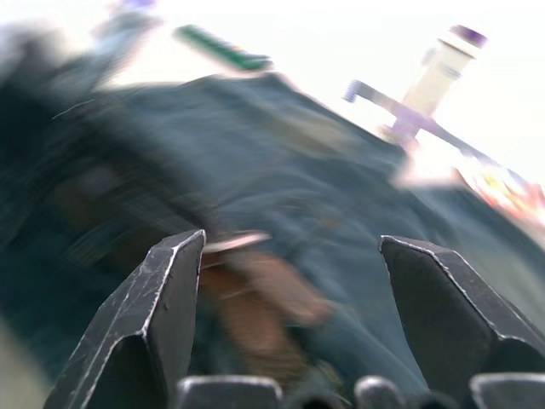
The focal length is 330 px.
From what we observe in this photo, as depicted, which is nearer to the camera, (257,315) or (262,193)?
(257,315)

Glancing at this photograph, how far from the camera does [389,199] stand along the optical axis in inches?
13.15

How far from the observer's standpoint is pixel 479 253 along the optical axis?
336mm

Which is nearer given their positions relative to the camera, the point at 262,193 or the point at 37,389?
the point at 37,389

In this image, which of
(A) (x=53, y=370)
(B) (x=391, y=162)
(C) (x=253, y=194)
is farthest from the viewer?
(B) (x=391, y=162)

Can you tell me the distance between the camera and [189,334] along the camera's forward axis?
8.2 centimetres

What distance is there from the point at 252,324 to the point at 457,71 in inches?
17.29

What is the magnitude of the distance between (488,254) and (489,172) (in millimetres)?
250

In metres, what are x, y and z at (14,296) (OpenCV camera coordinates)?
(-0.100, 0.037, 0.128)

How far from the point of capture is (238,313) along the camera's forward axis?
0.16 meters

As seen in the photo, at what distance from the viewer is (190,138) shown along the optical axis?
0.987 feet

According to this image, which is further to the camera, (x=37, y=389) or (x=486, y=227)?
(x=486, y=227)

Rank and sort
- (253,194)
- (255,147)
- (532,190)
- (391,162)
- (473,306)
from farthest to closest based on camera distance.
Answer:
(532,190)
(391,162)
(255,147)
(253,194)
(473,306)

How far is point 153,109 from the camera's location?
0.31m

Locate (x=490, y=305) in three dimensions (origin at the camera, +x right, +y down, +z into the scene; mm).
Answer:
(43, 20, 63)

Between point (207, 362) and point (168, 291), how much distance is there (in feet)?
0.29

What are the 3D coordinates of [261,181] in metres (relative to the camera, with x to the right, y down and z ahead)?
(-0.008, -0.016, 0.285)

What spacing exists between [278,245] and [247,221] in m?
0.03

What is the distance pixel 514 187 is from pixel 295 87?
39.3 centimetres

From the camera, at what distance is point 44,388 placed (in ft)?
0.37

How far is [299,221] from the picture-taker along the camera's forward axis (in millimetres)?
256

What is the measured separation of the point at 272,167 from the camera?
1.022 feet

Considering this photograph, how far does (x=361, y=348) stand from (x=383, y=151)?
31.9 cm
